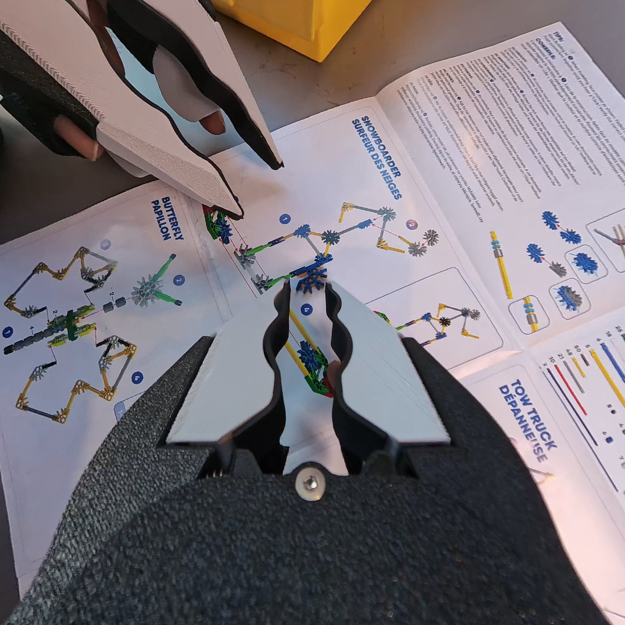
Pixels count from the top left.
Prompt: How far into the scene is the small blue snowflake-shaped connector seen at (312, 277), counting from the camera?
Response: ~6.3 in

Prompt: Out of pixel (592, 449) and pixel (385, 20), which is closer in?
Response: pixel (592, 449)

Prompt: How far back from the lens is the large unfolded instruction sheet seen at (440, 187)?
Response: ~6.6 in

Prompt: If I'm looking through this camera, how far away is pixel (305, 239)?
Response: ~6.5 in

Prompt: need distance the large unfolded instruction sheet seen at (440, 187) to the small blue snowflake-shaped connector seen at (312, 277)
Response: ~3.9 in

Prompt: i need the depth for pixel (141, 232)
Response: ~6.7 in

